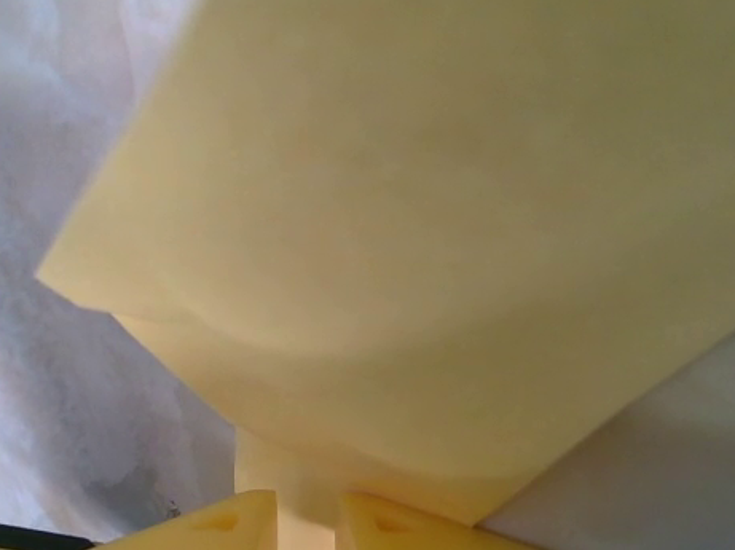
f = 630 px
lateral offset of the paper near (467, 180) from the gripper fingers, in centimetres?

1.5 to the right

